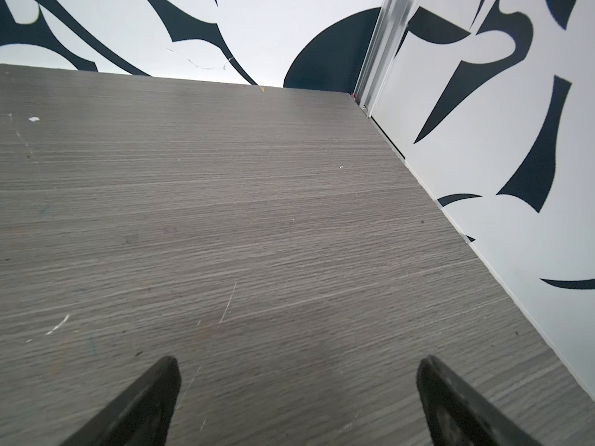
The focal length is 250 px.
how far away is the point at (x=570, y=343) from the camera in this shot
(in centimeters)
23.6 cm
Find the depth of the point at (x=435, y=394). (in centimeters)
8.2 cm
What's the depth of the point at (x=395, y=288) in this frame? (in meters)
0.209 m
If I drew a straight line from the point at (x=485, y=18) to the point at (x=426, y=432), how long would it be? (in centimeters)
38.5 cm
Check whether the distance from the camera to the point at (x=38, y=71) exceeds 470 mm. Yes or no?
no
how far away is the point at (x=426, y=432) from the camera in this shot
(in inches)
5.8 in
